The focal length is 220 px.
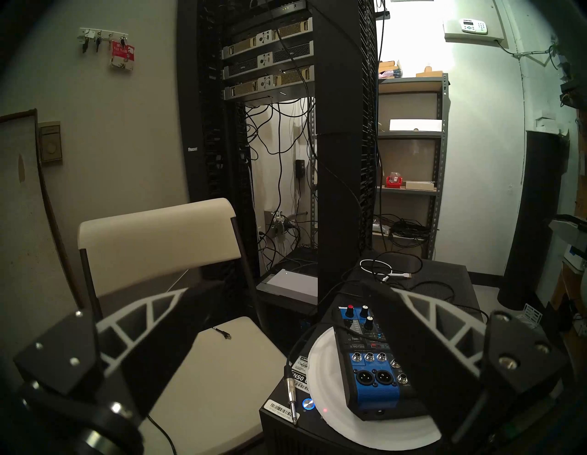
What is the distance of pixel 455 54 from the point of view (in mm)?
1306

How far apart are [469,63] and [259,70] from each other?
1597 mm

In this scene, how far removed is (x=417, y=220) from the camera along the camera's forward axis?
1784 millimetres

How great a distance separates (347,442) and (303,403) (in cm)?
8.0

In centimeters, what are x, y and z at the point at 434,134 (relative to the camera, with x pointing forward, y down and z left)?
(131.3, -58.4, -90.4)

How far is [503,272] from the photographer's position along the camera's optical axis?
1539mm

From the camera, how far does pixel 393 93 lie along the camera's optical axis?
1.58 m

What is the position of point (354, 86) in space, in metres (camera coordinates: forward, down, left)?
(0.584, -0.387, -0.173)

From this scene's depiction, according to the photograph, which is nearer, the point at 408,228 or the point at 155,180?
the point at 155,180

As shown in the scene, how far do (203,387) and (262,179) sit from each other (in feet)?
4.35

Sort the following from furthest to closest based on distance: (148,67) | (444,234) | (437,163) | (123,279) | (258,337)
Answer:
(444,234), (437,163), (148,67), (258,337), (123,279)

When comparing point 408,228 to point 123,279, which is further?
point 408,228

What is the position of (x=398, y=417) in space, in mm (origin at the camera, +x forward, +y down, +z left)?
(234, 241, -133)

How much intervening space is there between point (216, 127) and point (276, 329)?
3.379 feet

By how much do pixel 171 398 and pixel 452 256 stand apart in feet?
6.75

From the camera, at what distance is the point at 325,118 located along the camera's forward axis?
64.4 cm

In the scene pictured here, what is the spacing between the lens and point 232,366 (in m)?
0.60

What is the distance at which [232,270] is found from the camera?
119.4cm

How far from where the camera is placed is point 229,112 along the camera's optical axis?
1.00 m

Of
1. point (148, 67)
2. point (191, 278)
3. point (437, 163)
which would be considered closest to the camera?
point (148, 67)

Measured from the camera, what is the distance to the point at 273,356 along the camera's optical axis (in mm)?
633

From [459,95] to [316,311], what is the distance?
5.867 ft

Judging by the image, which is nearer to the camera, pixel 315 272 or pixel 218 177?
pixel 218 177
